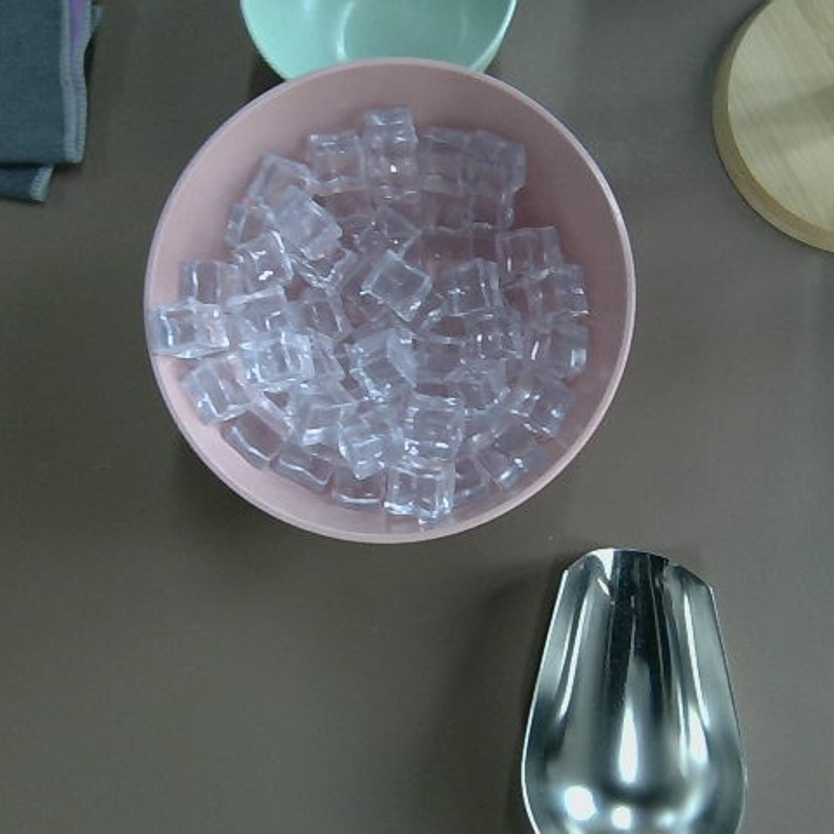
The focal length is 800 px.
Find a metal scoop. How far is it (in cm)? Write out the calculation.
Pixel: (633, 730)
Endpoints: (536, 691), (730, 691)
Size in the image = 730 − 536 = 194 px
Actual size ≈ 9.0 cm
Depth = focal length × actual size / size in the image = 800 × 9.0 / 194 = 37.1 cm
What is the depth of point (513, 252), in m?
0.374
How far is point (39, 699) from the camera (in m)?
0.412
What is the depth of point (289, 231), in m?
0.360
